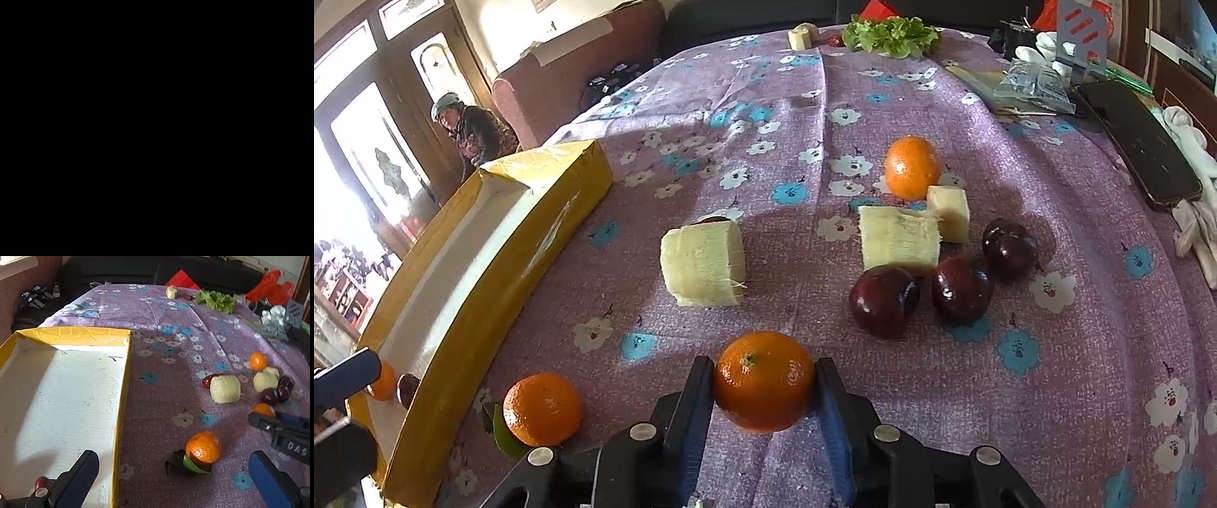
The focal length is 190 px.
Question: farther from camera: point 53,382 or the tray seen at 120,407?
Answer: point 53,382

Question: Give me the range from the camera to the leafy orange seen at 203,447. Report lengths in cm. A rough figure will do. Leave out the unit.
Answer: 16

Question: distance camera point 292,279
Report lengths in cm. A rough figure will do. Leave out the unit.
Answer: 131

